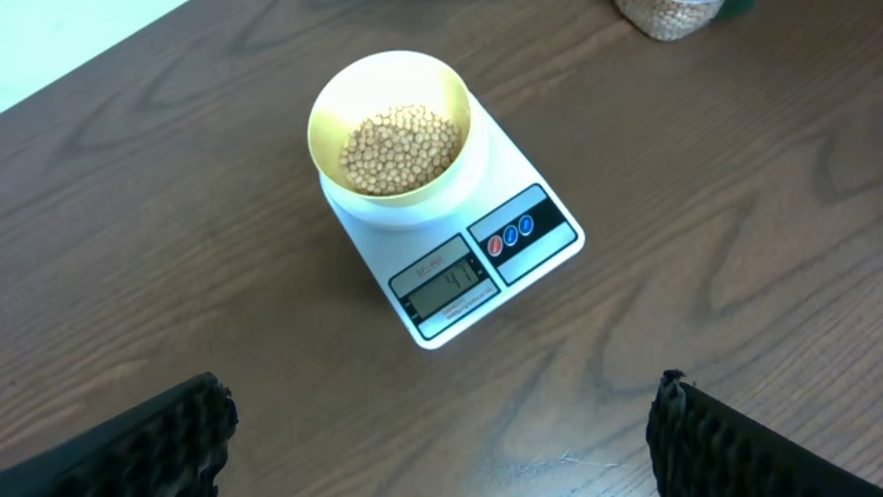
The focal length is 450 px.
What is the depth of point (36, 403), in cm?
36.5
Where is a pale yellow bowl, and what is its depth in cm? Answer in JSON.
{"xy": [396, 78], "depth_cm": 34.4}
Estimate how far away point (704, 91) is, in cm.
38.5
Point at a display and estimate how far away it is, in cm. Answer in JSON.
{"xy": [458, 278], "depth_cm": 33.9}
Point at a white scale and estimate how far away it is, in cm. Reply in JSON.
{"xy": [455, 250], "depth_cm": 34.4}
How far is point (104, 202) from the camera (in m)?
0.423
